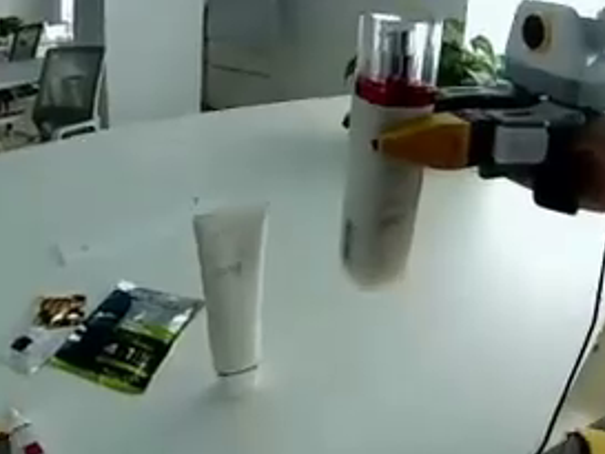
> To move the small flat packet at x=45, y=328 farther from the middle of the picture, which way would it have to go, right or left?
Left
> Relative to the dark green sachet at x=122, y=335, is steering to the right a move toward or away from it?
Away from
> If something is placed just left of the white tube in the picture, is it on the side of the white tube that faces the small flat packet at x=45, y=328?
Yes
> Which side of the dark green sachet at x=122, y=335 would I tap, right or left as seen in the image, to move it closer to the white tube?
Left
